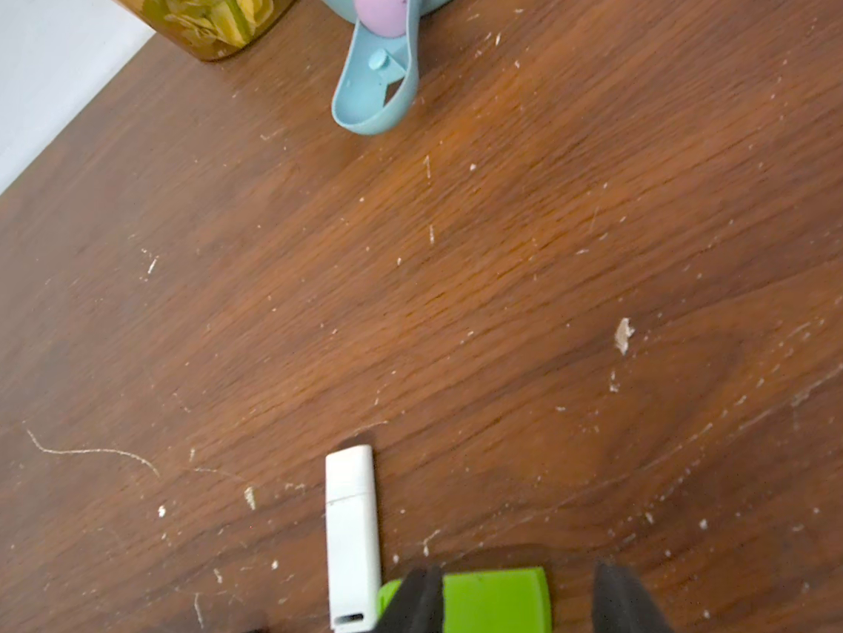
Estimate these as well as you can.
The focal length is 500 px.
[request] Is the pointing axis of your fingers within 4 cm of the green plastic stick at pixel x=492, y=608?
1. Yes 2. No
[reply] 2
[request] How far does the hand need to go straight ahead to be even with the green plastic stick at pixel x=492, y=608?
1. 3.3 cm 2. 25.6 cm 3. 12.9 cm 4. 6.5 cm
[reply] 1
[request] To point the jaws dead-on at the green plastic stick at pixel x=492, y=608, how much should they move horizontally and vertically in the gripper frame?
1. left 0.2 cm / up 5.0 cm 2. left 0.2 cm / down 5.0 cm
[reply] 2
